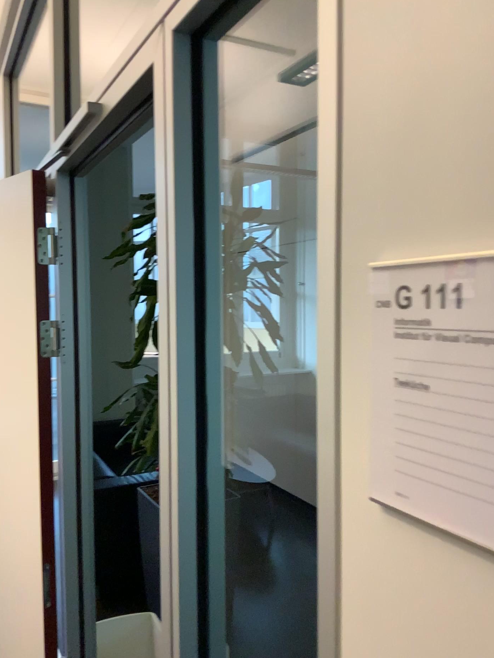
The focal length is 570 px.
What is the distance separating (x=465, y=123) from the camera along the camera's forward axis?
416mm

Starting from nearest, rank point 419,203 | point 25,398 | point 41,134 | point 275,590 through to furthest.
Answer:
point 419,203
point 25,398
point 275,590
point 41,134

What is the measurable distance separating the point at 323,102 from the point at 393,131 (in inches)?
4.2

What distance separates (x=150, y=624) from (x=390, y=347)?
97.6 inches

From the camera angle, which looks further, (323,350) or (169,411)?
(169,411)

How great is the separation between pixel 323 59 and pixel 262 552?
11.8 ft

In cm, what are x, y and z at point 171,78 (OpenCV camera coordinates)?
(-13, -42, 96)

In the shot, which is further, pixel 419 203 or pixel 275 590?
pixel 275 590

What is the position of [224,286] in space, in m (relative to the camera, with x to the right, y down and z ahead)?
(-0.11, -0.21, 2.73)

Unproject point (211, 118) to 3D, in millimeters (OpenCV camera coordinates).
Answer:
(-59, -355, 951)

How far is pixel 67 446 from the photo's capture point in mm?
1888

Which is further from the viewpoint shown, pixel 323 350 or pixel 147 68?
pixel 147 68

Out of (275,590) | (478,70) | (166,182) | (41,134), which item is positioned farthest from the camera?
(41,134)

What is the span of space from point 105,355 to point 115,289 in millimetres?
581

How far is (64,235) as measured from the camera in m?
1.85

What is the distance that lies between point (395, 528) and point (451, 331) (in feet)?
0.61

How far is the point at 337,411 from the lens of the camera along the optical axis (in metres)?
0.55

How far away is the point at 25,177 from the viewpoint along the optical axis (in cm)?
190

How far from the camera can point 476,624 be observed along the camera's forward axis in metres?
0.43

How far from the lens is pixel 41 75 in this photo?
337 cm

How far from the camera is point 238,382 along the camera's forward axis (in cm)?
256

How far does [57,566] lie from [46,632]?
243 millimetres

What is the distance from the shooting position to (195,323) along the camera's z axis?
3.17 ft
